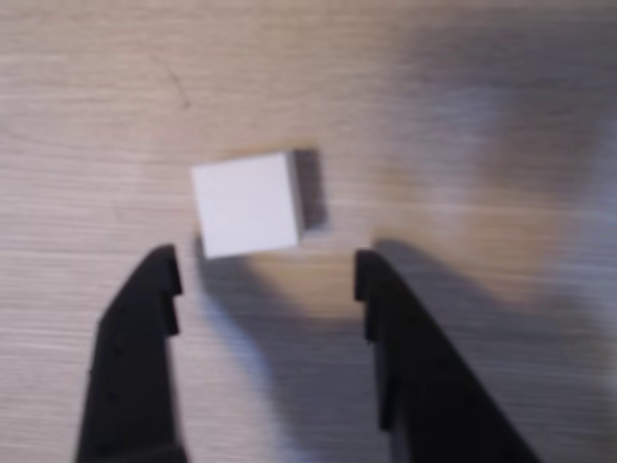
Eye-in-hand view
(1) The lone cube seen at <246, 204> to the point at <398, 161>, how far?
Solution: 6.3cm
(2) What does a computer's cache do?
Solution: It keeps often-used data close at hand so the computer can get to it faster.
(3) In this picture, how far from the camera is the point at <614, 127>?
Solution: 12.6cm
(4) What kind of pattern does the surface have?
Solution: It has a light wood grain with streaks running from side to side.
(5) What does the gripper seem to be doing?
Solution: It seems to be moving in to pick up the small white block.
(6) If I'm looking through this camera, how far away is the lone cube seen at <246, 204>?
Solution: 11.8cm
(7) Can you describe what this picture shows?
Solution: A small white block sits on a pale wood-grain surface, with two dark gripper fingers reaching in from the bottom edge and soft shadows around them.
